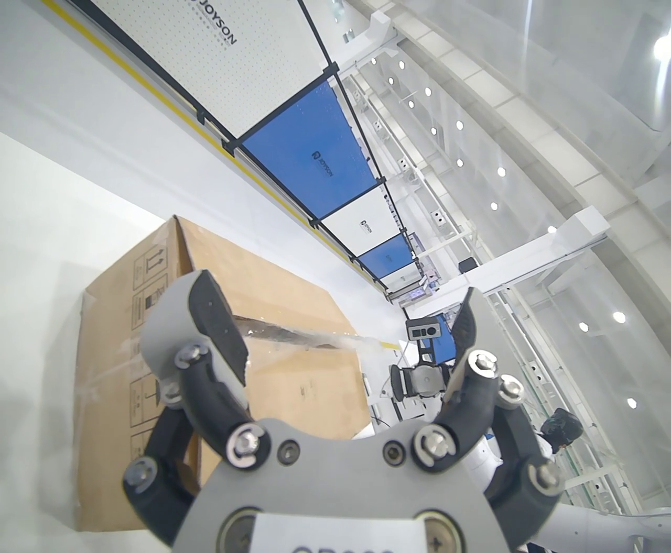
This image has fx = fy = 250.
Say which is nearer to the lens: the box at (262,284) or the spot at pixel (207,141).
the box at (262,284)
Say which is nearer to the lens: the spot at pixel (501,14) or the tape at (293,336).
the tape at (293,336)
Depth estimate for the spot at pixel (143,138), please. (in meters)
1.34 meters
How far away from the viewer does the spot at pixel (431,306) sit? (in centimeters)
588 centimeters
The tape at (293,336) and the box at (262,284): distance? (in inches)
3 inches
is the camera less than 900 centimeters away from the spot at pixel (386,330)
yep
